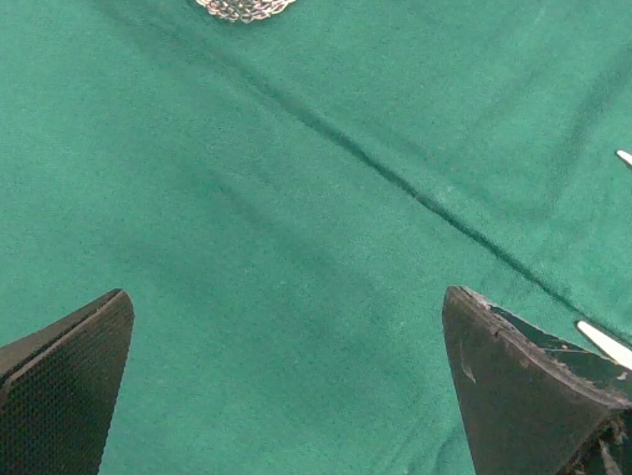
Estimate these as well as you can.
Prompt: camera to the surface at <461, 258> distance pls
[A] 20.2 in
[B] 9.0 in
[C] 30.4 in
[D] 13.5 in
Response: B

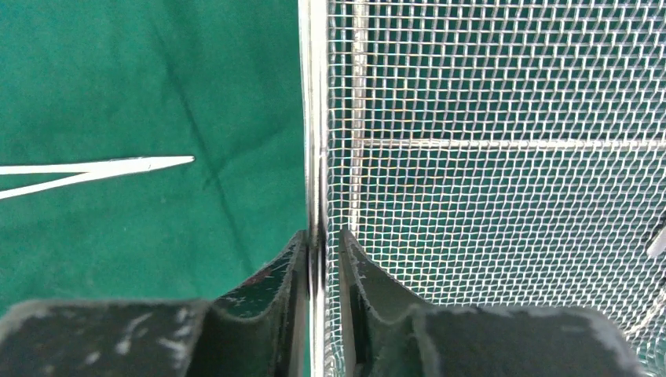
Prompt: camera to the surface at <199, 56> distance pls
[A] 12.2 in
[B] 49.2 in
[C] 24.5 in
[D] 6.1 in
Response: D

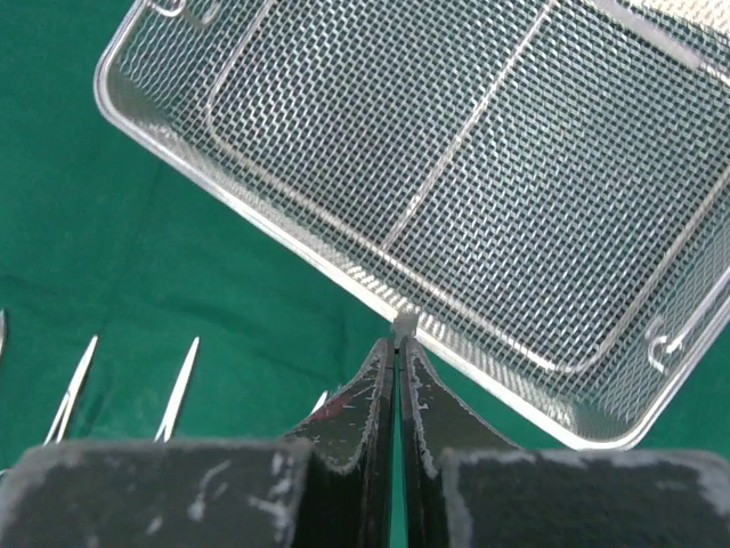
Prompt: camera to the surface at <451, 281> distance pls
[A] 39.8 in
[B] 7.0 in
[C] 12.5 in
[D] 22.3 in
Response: C

